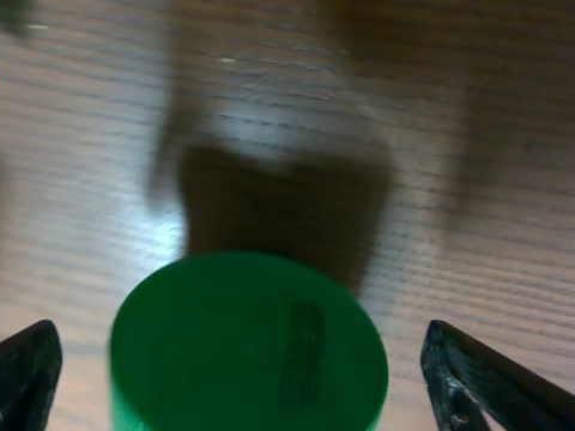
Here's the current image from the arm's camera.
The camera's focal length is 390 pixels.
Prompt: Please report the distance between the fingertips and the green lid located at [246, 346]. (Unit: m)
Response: About 0.007 m from the green lid located at [246, 346].

